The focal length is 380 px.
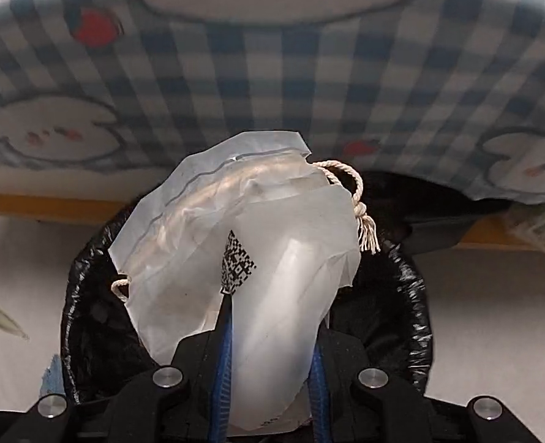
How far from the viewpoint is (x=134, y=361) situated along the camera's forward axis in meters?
0.325

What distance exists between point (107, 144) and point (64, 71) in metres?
0.070

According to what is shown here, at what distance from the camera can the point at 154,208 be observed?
0.146 metres

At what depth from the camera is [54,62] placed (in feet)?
0.496

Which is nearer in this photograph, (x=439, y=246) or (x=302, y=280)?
(x=302, y=280)

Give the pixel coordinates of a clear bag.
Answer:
(257, 238)

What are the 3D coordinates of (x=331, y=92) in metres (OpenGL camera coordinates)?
(0.027, 0.059, -0.166)

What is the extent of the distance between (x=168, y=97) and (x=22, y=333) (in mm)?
560

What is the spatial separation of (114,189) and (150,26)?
9.62 inches

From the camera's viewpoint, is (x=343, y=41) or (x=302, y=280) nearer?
(x=302, y=280)

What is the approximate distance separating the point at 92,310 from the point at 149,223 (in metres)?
0.189

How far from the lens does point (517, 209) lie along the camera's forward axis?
0.333 meters

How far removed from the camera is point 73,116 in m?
0.194

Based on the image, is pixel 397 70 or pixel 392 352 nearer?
pixel 397 70

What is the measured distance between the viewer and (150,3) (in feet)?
0.400

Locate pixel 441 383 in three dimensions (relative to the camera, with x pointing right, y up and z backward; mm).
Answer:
(239, -231, -464)

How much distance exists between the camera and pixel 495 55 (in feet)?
0.420

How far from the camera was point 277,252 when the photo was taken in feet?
0.382

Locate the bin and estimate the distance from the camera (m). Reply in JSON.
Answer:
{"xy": [411, 304], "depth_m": 0.254}

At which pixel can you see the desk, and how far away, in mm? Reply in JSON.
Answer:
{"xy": [264, 59], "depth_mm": 149}
